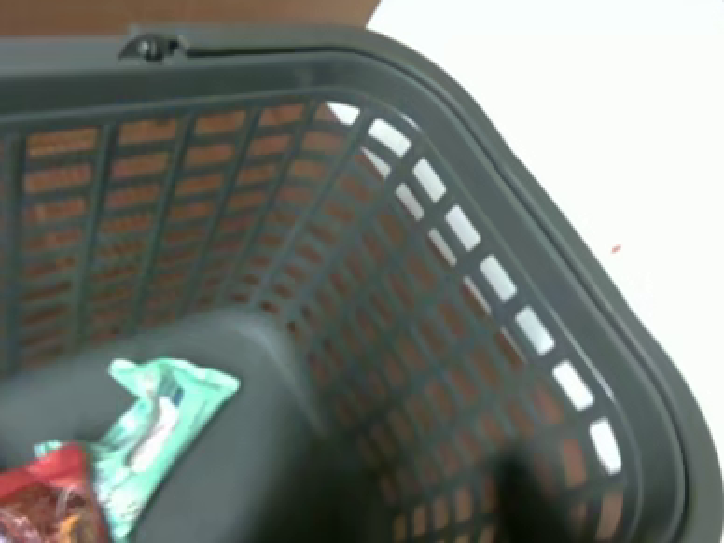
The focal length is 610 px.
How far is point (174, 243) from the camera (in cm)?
34.7
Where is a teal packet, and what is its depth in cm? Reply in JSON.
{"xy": [180, 390], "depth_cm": 40.7}
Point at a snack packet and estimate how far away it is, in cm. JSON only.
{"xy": [38, 501], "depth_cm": 31.1}
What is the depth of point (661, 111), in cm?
50.5
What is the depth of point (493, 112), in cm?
60.9
